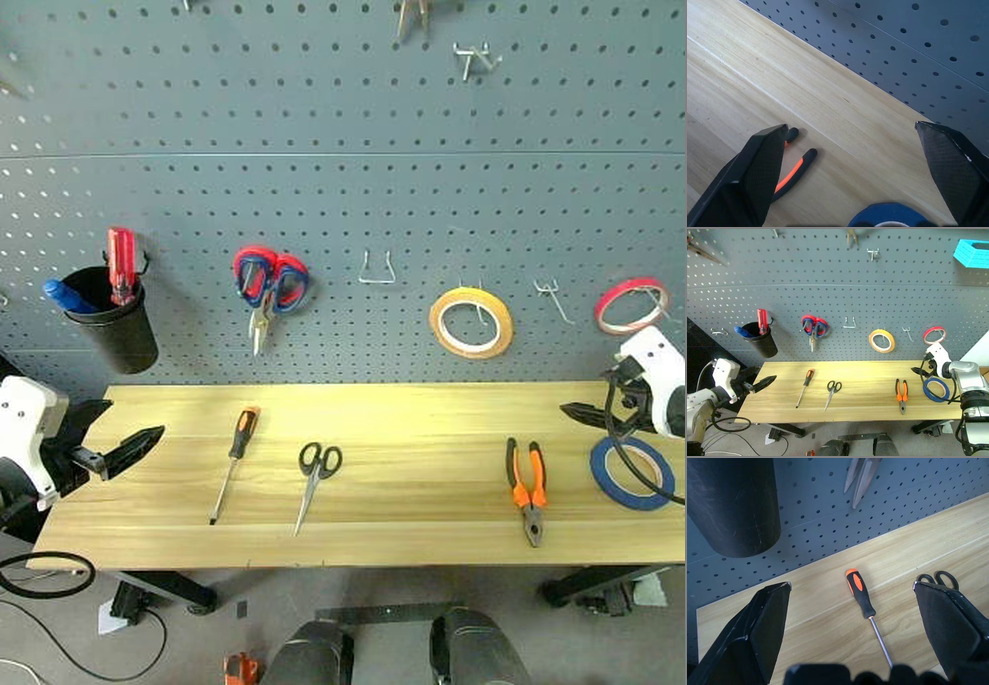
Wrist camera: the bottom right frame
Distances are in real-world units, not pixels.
I want to know how far the spot at <952, 638> is from the spot at <905, 643>.
21.0 centimetres
I want to know how far the screwdriver at pixel <860, 594> is from the spot at <803, 499>.
15.9 centimetres
I want to know how far the spot at <721, 511> is from the spot at <900, 492>.
27.9 centimetres
I want to know how far the spot at <844, 478> is from the spot at <936, 636>.
22.5 centimetres
What distance is the screwdriver at pixel <860, 594> from the camera at?
28.7 centimetres
Hey, which is nearer the camera, the spot at <936, 636> or the spot at <900, 492>?
the spot at <936, 636>
